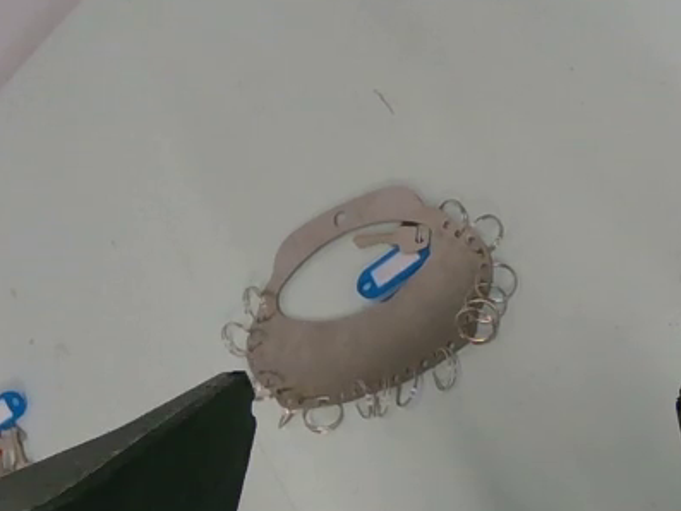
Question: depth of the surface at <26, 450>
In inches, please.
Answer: about 22.9 in

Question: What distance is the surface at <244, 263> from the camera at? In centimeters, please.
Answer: about 50.7 cm

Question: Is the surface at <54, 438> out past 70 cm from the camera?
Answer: nope

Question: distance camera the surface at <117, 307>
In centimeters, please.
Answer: about 56.5 cm

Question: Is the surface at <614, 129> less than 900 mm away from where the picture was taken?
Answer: yep

